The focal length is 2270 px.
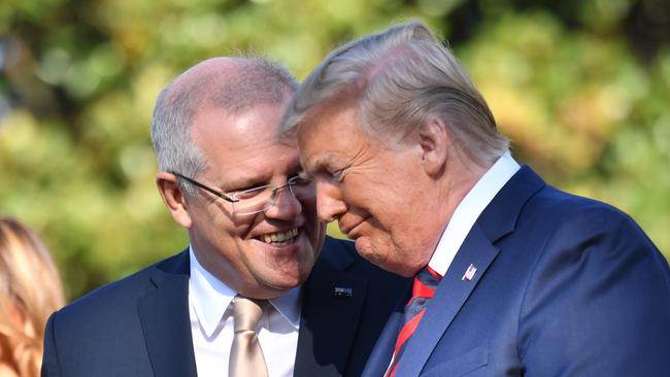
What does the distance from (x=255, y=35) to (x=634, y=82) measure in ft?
8.02

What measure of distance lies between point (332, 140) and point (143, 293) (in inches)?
78.5

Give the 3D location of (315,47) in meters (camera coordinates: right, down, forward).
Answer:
(-0.11, -0.84, 13.55)

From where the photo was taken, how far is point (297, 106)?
18.2 ft

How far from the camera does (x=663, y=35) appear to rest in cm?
1534

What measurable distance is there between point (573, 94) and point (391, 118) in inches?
359

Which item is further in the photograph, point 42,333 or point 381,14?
point 381,14

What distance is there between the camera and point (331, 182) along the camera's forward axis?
18.2ft

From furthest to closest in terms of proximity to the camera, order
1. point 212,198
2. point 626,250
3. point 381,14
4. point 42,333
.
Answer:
point 381,14, point 42,333, point 212,198, point 626,250

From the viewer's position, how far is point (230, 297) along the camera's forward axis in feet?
23.0

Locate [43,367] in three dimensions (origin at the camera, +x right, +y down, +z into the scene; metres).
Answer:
(-0.90, 0.55, 7.03)

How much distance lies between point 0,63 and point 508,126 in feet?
14.4

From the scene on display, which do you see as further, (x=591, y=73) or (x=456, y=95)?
(x=591, y=73)

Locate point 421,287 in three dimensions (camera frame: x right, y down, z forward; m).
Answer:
(0.21, 0.24, 5.51)

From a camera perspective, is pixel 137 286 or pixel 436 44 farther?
pixel 137 286

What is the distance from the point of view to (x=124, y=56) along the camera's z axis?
48.8 ft

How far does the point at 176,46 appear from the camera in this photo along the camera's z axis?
45.6ft

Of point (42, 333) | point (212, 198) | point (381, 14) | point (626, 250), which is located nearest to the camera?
point (626, 250)

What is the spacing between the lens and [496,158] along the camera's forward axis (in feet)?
17.5

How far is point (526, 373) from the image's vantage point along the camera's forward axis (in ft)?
15.5

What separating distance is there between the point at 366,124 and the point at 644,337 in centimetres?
97

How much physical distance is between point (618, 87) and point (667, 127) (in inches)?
19.7

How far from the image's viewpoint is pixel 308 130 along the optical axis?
216 inches
